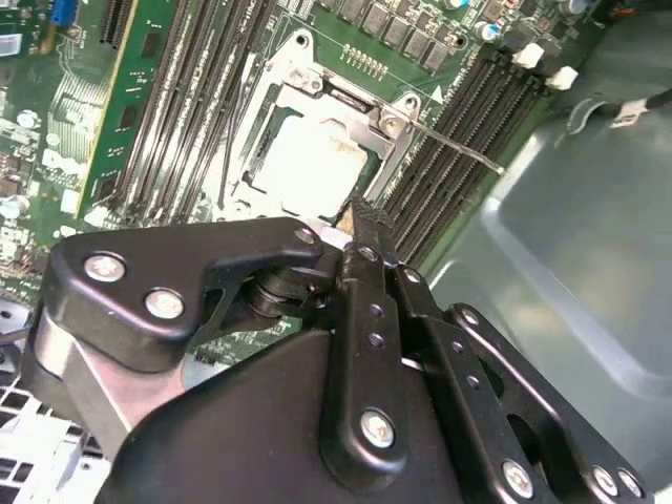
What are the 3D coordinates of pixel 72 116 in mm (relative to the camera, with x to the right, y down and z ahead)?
(-115, -59, 181)

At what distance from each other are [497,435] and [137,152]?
0.18 meters

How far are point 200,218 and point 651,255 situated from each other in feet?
0.63

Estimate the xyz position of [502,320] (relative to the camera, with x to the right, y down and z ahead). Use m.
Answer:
(0.074, 0.031, 0.181)

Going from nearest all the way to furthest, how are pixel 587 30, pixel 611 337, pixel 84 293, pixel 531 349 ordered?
pixel 84 293
pixel 611 337
pixel 531 349
pixel 587 30

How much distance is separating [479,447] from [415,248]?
170mm

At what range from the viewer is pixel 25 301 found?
0.23m

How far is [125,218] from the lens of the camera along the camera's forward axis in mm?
195

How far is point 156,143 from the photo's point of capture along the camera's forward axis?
0.19m

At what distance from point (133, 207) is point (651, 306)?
8.32 inches

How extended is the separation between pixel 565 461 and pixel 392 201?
0.493 ft

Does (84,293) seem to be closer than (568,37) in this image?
Yes

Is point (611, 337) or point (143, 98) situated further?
point (143, 98)

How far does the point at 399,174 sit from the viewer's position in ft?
0.69

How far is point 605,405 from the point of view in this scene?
130 mm

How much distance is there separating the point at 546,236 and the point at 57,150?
222 millimetres

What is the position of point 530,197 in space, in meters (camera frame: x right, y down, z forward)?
(0.094, -0.025, 0.197)

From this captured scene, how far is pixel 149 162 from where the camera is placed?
19.2cm

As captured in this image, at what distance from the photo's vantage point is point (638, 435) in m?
0.12

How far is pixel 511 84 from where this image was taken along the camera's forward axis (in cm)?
19.0

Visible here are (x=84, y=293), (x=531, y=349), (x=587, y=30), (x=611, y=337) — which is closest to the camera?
(x=84, y=293)

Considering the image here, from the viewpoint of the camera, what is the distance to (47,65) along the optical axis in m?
0.17
